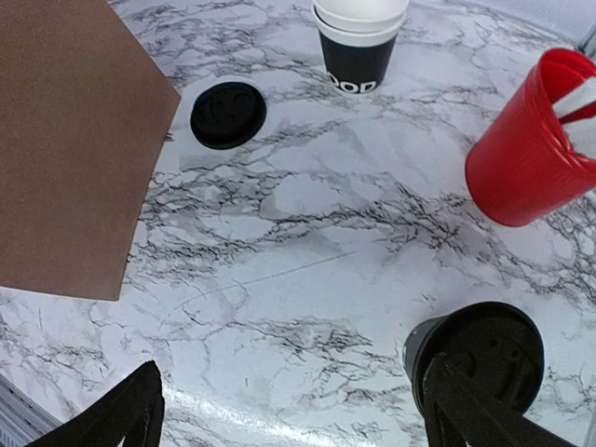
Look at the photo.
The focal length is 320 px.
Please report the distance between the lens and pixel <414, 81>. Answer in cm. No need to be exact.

34 centimeters.

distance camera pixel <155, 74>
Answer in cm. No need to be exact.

31 centimeters.

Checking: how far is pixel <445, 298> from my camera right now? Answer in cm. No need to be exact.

27 centimeters.

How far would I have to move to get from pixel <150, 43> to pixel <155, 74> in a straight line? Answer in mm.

166 millimeters.

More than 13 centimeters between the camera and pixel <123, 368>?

Yes.

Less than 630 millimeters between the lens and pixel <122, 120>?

Yes.

